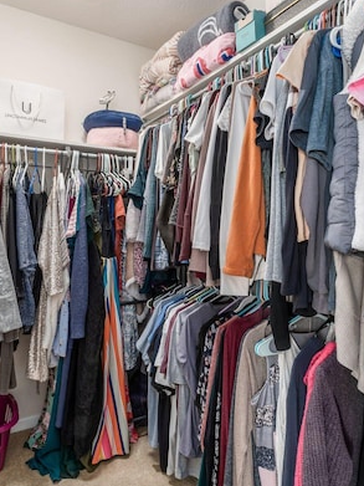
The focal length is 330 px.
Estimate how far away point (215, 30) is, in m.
1.519
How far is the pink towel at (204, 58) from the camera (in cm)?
150.6
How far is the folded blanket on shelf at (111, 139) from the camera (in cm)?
203.5
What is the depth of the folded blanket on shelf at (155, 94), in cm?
201.4
